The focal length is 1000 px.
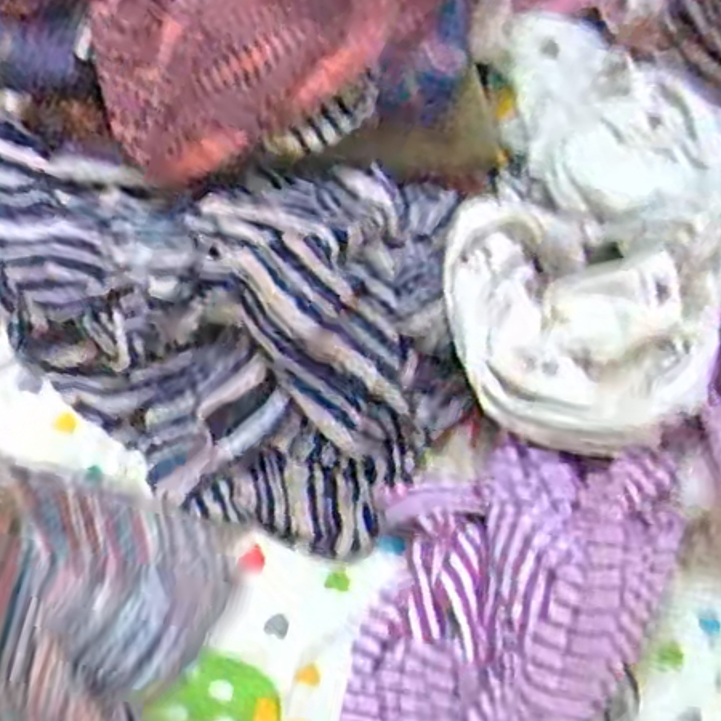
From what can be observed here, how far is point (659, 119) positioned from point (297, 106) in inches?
8.62

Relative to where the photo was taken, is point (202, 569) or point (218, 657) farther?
point (218, 657)

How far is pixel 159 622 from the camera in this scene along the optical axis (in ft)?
1.138

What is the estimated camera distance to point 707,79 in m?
0.622

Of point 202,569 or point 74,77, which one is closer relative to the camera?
point 202,569

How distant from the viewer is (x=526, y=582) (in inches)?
19.82

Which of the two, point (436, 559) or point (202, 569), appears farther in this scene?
point (436, 559)

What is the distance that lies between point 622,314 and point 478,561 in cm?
14.9

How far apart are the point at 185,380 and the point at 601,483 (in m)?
0.232

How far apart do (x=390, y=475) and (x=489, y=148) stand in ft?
0.714

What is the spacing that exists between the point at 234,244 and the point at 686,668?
0.341 metres

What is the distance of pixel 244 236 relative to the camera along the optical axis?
541mm

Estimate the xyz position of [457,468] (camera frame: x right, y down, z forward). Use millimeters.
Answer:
(56, 62, 578)

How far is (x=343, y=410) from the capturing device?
1.794 ft

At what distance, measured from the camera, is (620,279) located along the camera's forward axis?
0.524 metres

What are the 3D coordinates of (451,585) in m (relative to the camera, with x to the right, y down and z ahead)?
(0.047, 0.118, 0.525)

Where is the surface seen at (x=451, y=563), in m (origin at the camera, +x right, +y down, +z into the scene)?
(0.047, 0.106, 0.523)

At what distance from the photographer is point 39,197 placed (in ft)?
1.861

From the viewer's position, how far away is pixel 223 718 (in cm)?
53.7

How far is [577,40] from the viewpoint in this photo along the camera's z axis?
2.121ft

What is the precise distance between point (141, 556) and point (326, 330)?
0.713 feet
